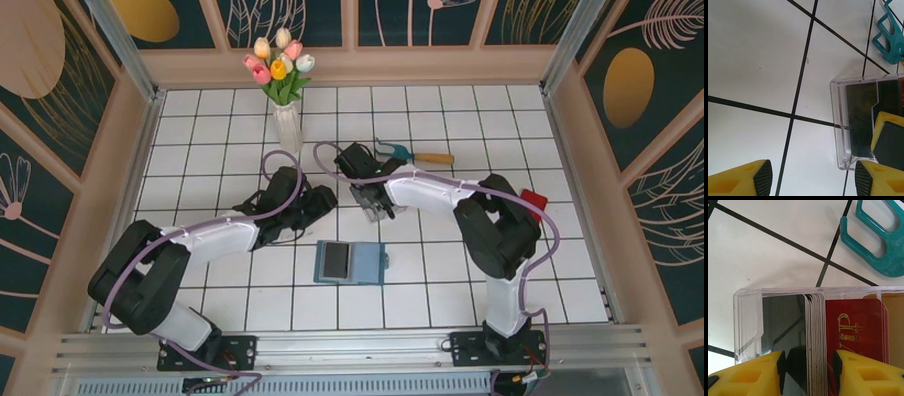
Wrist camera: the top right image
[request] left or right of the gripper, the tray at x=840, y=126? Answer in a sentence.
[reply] Aligning the TCP with the tray at x=840, y=126 requires a shift to the right.
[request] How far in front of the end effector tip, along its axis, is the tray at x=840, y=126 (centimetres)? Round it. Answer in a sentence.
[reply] Counting only the direction the gripper points, the tray at x=840, y=126 is ahead of the jaw tips by 10 cm.
